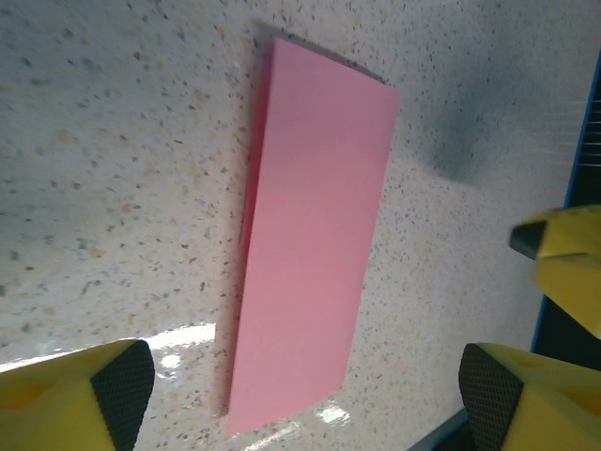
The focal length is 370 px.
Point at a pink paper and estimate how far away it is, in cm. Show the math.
Position in the image: (326, 116)
Edge pixels: (270, 421), (336, 63)
Apparent span = sqrt((336 - 270)^2 + (421 - 63)^2) = 364 px
Actual span ≈ 20.7 cm
Distance = focal length * actual span / apparent span = 370 * 20.7 / 364 = 21.0 cm
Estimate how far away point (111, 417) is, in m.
0.07
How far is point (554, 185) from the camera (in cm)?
54.0
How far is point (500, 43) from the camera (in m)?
0.33
